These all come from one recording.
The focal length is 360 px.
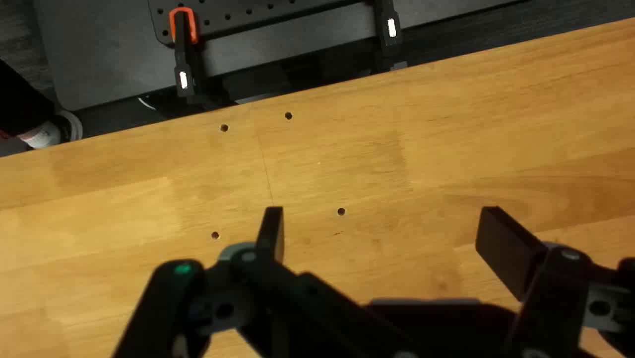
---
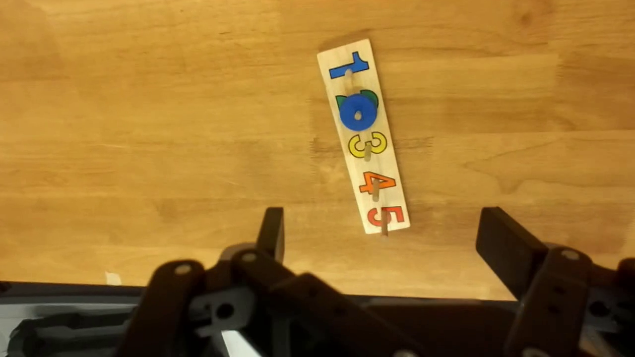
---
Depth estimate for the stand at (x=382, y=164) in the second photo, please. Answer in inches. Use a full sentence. The stand at (x=382, y=164) in the second photo has a depth from the camera of 16.0 inches.
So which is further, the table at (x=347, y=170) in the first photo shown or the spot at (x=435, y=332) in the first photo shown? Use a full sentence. Of the table at (x=347, y=170) in the first photo shown and the spot at (x=435, y=332) in the first photo shown, the more remote from the camera is the table at (x=347, y=170) in the first photo shown.
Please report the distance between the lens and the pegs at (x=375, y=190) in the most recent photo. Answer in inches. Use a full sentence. The distance between the lens and the pegs at (x=375, y=190) in the most recent photo is 16.4 inches.
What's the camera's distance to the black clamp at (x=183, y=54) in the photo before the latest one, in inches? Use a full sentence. The depth of the black clamp at (x=183, y=54) in the photo before the latest one is 18.3 inches.
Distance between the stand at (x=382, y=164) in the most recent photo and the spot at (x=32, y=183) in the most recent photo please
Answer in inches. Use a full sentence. In the real scene, the stand at (x=382, y=164) in the most recent photo and the spot at (x=32, y=183) in the most recent photo are separated by 18.7 inches, point to point.
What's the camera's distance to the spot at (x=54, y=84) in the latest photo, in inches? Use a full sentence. The depth of the spot at (x=54, y=84) in the latest photo is 17.0 inches.
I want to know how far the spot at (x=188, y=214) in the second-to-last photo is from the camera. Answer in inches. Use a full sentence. The distance from the camera to the spot at (x=188, y=214) in the second-to-last photo is 18.1 inches.
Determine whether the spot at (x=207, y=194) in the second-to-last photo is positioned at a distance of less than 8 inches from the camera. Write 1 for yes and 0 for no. 0
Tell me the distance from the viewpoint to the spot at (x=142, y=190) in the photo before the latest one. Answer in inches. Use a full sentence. The spot at (x=142, y=190) in the photo before the latest one lies at roughly 18.2 inches from the camera.
